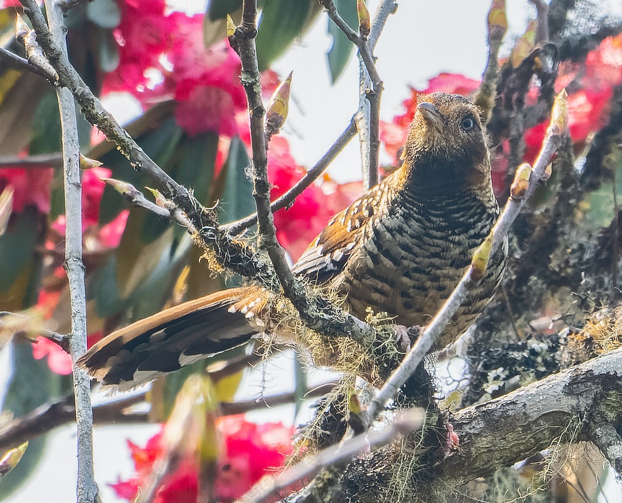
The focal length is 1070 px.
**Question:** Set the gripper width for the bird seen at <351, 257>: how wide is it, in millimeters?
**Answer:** Maybe 108 mm.

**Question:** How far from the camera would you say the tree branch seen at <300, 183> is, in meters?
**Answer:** Its depth is about 0.643 m.

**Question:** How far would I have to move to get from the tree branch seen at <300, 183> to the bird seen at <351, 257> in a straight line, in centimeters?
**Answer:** Just about 8.6 cm.

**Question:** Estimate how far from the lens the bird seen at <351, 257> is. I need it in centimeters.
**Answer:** It's about 70.9 cm away.

